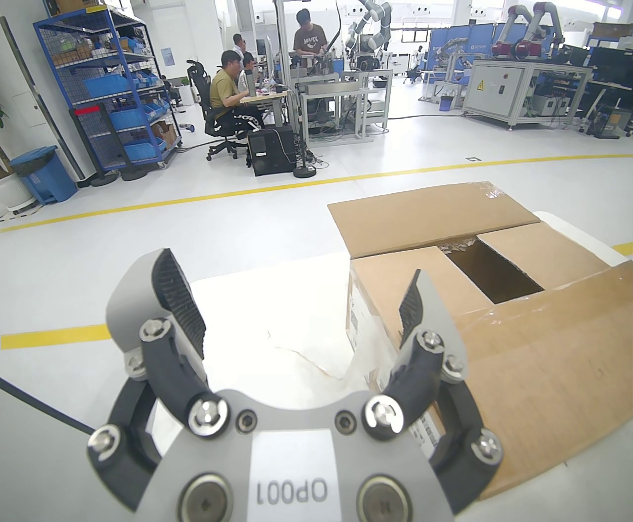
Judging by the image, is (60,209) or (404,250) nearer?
(404,250)

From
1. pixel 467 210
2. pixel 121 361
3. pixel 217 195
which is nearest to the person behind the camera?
pixel 467 210

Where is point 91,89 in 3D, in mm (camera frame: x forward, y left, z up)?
(2469, 2387, 1906)

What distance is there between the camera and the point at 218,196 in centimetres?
231.2

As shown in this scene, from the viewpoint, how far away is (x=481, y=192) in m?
0.373

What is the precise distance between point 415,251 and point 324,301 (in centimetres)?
21.3

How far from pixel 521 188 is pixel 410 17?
604.8 cm

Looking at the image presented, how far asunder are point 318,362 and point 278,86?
2965 mm

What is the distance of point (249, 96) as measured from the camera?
8.405 feet

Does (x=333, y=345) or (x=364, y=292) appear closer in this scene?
(x=364, y=292)

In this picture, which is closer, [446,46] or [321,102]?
[321,102]

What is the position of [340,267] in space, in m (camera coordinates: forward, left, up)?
(0.533, -0.091, -0.023)

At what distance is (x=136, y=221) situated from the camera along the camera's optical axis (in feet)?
6.773

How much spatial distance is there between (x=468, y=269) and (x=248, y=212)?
6.110 feet

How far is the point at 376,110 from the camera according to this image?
3555mm

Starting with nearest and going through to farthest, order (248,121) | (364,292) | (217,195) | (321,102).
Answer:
(364,292), (217,195), (248,121), (321,102)

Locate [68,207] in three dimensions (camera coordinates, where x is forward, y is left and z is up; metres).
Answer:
(2.434, 2.530, 0.531)

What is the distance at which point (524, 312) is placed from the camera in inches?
8.55

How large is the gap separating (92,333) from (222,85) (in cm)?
281.1

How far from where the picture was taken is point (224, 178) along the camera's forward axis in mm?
2663

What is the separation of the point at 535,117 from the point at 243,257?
473.0cm

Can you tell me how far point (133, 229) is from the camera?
1.960 meters

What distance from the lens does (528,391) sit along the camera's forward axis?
170 millimetres
